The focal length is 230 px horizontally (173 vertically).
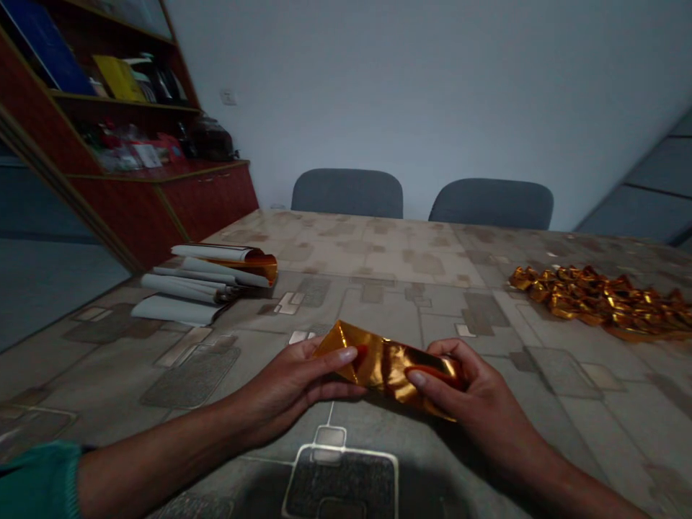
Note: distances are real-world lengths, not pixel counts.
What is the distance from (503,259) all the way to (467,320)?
0.280 meters

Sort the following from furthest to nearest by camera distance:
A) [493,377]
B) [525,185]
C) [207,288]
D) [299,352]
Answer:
[525,185], [207,288], [299,352], [493,377]

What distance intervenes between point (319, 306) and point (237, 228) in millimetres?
427

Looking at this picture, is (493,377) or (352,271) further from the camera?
(352,271)

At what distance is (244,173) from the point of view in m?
1.685

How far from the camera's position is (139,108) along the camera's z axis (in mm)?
1149

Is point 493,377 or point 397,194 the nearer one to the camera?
point 493,377

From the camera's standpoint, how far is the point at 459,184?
718 millimetres

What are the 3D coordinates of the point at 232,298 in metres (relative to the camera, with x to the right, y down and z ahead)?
(-0.175, 0.080, 0.373)

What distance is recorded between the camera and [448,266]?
49.5 cm

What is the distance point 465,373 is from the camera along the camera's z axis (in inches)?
8.18

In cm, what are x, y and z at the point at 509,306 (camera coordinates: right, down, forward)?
(28.9, 10.9, 38.0)

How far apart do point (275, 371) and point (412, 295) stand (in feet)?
0.888

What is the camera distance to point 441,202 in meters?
0.753

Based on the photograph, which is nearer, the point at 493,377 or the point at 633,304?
the point at 493,377

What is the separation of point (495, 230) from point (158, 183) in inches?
55.68

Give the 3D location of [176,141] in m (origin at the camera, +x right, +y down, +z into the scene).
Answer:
(-1.022, -0.951, 1.446)

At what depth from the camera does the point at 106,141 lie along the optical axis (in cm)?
110.5

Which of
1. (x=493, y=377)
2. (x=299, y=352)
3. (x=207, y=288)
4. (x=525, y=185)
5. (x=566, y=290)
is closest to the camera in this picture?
(x=493, y=377)

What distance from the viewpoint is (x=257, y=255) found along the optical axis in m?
0.413

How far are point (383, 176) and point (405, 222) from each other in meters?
0.235

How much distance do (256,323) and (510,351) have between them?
0.363 meters

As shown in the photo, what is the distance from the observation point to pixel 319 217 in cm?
74.2
